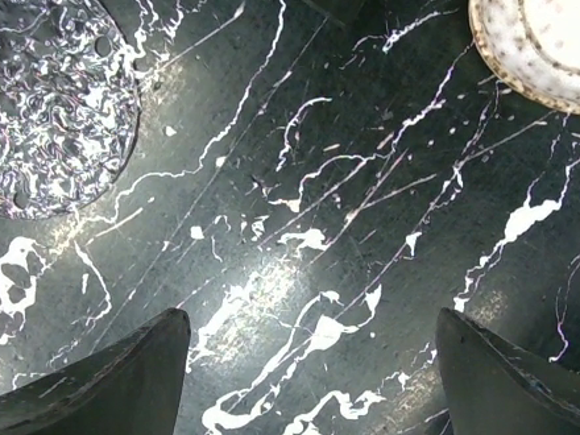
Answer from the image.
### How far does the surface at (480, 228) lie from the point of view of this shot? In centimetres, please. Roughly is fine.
24 cm.

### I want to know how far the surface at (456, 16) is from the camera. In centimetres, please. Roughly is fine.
22 cm.

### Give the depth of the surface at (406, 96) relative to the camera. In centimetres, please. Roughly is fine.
23 cm.

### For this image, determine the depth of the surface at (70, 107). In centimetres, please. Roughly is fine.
25 cm.

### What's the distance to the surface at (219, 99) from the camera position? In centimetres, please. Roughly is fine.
24 cm.

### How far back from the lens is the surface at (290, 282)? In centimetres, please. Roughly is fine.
25 cm.

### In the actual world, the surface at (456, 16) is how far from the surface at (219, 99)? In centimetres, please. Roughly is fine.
11 cm.

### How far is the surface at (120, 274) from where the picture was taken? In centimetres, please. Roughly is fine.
26 cm.

